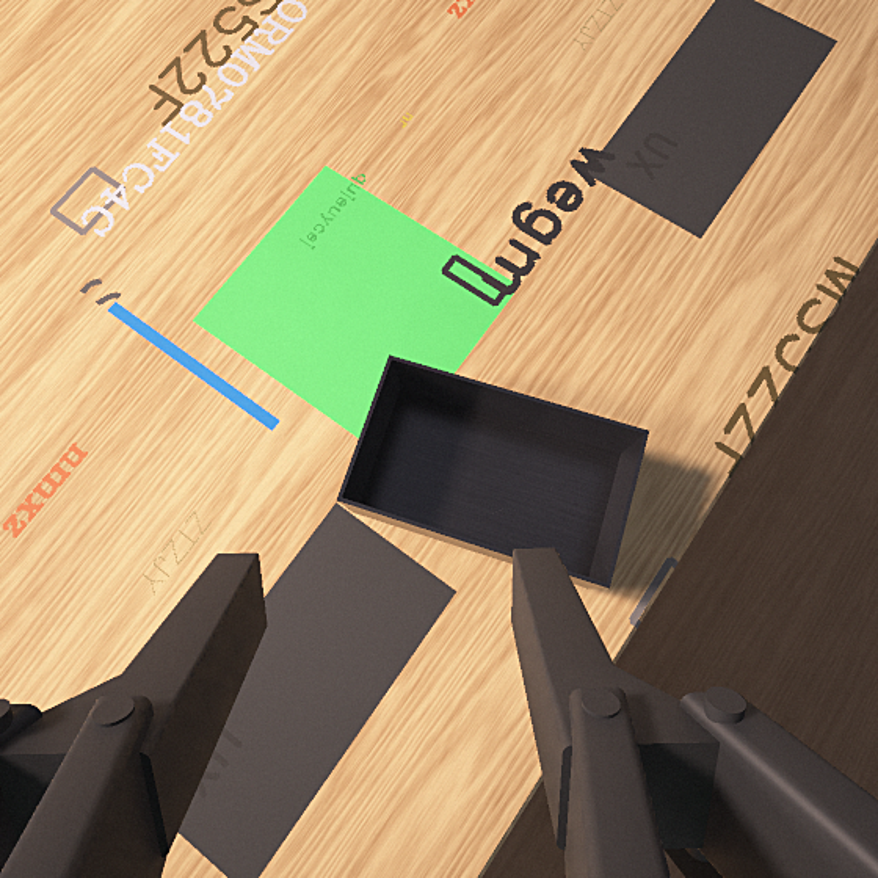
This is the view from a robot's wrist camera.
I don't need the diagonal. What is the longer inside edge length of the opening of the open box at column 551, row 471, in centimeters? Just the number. 10.6
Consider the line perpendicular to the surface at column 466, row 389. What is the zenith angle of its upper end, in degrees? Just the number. 89
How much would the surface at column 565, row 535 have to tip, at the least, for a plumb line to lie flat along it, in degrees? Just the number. 90
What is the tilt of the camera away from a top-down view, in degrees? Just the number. 14
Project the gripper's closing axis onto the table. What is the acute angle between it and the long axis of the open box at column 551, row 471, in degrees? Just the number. 19
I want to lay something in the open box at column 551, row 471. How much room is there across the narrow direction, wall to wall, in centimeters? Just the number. 6.0
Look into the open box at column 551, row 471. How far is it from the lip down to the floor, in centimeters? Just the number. 3.8
